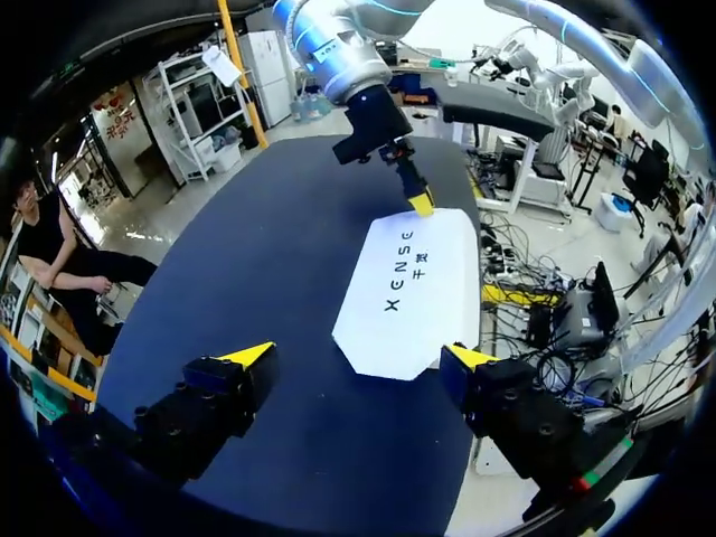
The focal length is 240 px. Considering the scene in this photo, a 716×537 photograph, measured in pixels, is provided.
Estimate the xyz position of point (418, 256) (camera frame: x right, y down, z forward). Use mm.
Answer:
(69, -7, 270)

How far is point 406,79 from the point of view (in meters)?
3.283

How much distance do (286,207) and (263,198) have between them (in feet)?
0.304

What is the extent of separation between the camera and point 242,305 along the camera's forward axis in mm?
336

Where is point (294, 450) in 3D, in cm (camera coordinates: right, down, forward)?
(-7.5, 21.7, 20.2)

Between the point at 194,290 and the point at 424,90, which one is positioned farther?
the point at 424,90

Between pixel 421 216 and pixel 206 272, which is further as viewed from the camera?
pixel 206 272

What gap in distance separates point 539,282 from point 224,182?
3.113 m

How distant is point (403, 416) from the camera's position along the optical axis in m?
0.221

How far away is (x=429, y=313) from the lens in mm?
216

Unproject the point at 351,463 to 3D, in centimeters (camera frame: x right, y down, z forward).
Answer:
(-0.9, 22.1, 19.0)

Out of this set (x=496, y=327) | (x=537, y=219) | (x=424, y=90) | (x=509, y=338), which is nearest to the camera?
(x=509, y=338)

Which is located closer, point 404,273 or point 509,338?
point 404,273

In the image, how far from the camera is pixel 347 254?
37.8cm

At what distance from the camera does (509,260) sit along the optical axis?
1.191 m

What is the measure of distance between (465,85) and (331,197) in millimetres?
1920

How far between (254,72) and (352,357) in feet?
14.058

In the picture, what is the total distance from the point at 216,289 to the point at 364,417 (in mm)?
320

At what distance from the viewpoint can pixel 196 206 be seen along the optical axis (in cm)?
211.7

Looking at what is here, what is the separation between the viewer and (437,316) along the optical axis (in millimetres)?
210

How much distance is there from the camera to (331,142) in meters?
0.685

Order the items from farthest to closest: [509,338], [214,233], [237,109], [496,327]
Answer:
1. [237,109]
2. [496,327]
3. [509,338]
4. [214,233]

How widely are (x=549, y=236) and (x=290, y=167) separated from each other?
1.745m
